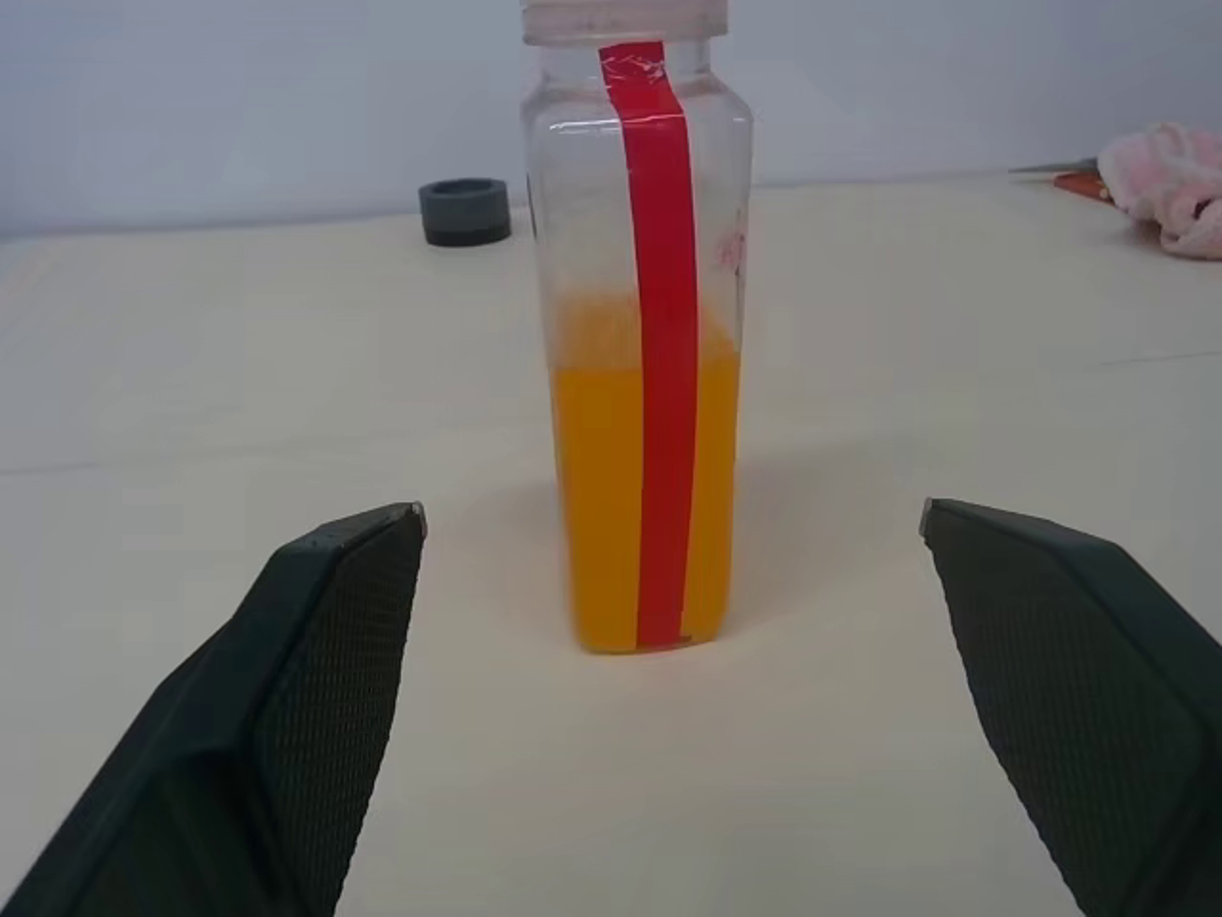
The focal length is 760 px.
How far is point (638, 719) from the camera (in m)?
0.19
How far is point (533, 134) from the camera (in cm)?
14.8
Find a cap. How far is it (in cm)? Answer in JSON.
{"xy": [464, 211], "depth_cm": 54.8}
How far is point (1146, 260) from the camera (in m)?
0.45
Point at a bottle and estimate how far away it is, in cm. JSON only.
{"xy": [638, 138], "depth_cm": 14.5}
